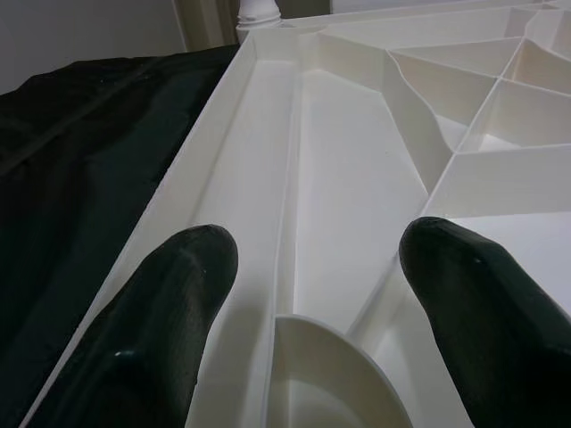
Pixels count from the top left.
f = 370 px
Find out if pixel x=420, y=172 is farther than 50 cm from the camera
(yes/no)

no

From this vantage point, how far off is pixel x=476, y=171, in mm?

155 mm

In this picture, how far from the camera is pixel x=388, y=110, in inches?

10.4 in

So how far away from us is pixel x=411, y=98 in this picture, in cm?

23.0 cm

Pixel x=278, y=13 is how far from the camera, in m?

0.365 m

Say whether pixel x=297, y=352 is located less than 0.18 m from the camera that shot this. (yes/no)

yes

